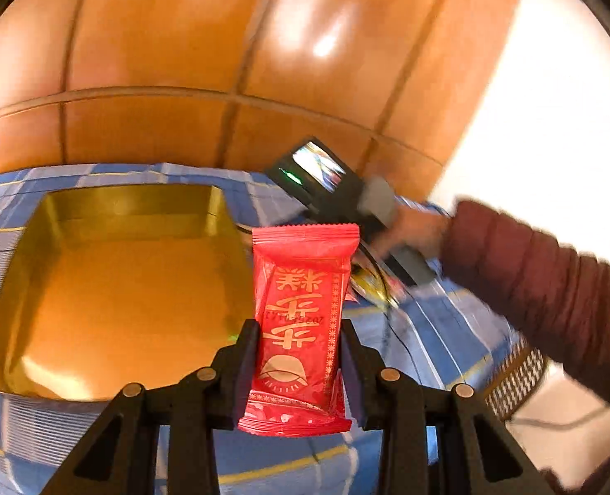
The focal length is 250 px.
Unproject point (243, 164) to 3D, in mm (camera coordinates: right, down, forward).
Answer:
(-143, -195, 562)

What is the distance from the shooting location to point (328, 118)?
558 millimetres

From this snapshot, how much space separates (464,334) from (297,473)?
37.5 centimetres

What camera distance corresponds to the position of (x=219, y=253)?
324 millimetres

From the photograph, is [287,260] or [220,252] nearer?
[287,260]

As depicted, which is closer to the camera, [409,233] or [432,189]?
[409,233]

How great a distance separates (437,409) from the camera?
61 mm

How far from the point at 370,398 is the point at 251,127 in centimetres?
55.6

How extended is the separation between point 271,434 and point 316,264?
8.4cm

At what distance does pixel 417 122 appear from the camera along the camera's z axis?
64.7 cm

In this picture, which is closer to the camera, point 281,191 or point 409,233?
point 409,233

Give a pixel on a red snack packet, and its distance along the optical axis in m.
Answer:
(302,322), 0.110 m

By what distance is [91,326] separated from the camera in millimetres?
180

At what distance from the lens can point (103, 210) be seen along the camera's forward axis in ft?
0.911

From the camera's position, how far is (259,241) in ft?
0.394

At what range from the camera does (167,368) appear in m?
0.192

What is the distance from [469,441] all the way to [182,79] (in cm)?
57.6

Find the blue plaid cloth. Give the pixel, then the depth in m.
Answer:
[443, 334], 0.360 m

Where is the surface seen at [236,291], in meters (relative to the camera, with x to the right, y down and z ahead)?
(-0.081, 0.051, 0.289)
